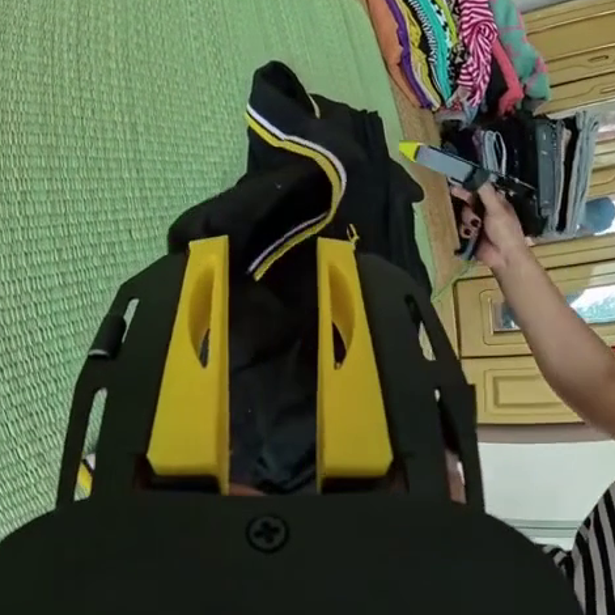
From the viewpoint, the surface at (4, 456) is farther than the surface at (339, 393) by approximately 56 mm.
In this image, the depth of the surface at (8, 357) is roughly 142 mm.
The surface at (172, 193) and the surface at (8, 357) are 151 mm apart.
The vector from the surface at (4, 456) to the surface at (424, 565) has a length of 188 mm.
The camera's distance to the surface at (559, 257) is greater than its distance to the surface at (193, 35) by 1043 mm.
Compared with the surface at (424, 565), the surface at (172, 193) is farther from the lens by 186 mm.
